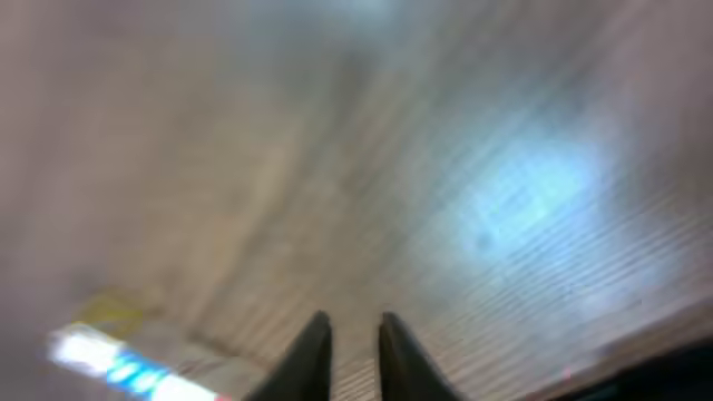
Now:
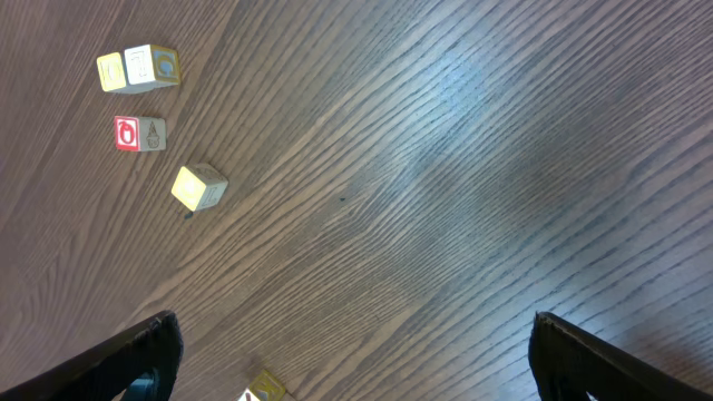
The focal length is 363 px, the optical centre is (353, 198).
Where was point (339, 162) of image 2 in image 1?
out of view
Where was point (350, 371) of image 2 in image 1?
[216, 260]
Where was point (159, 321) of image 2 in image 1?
on the gripper
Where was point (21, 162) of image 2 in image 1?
out of view
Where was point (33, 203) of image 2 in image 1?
out of view
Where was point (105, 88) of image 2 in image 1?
out of view
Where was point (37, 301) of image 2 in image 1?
out of view
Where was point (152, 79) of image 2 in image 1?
out of view
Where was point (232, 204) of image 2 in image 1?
out of view
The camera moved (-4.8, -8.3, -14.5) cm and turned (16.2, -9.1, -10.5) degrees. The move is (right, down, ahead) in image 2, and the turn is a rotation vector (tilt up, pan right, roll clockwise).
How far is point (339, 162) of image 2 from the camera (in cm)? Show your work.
Same point in image 1: out of view, so can't triangulate
Depth by eye ≈ 29.1 cm
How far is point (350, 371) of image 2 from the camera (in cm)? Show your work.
Same point in image 1: (216, 260)
Lens distortion: small
Without the rotation = (216, 260) rotated by (-16.2, 9.1, 10.5) degrees = (252, 345)
Disparity in x = 252 - 350 = -98 px
Pixels from centre = 252 - 353 = -101 px
Depth = (focal length · move right - pixels from centre · move ahead) / disparity = (363 · (-4.8) - (-101) · (-14.5)) / (-98) = (-1742.4 - 1464.5) / (-98) = -3206.9 / (-98) = 32.7 cm
